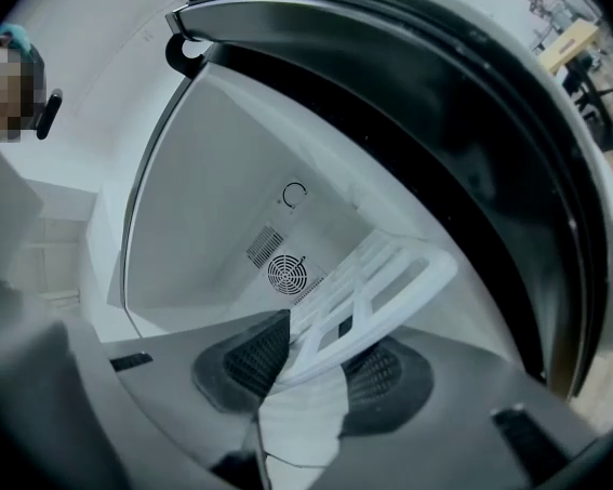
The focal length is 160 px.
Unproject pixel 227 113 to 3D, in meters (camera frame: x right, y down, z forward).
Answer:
(-0.071, -0.116, 0.111)

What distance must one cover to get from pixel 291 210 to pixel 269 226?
2.09 inches

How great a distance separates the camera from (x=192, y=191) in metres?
0.156

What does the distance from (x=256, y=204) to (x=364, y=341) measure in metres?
0.269

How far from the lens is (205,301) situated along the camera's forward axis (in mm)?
317

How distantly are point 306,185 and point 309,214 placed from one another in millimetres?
50

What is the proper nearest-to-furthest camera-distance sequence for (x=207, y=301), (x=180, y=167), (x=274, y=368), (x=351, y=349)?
(x=351, y=349) < (x=274, y=368) < (x=180, y=167) < (x=207, y=301)

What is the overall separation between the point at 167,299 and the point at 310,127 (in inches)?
13.69

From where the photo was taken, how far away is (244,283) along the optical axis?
343 mm

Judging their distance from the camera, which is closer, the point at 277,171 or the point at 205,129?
the point at 205,129

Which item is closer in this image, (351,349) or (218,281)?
(351,349)

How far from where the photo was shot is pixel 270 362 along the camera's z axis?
0.291 ft

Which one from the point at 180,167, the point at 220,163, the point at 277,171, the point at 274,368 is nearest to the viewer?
the point at 274,368

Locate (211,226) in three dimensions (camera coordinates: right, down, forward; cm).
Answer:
(-14.4, -2.6, 22.7)

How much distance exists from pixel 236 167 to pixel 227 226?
0.377 feet

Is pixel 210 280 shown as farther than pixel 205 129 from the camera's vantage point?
Yes

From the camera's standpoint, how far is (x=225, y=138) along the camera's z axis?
136mm

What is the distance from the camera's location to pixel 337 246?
0.271 meters

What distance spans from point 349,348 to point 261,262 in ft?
0.904

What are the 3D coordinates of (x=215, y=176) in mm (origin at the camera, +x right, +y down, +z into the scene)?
(-106, -77, 166)

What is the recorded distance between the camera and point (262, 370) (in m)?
0.080

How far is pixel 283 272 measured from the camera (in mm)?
306

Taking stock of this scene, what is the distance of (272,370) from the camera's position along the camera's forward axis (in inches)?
3.59
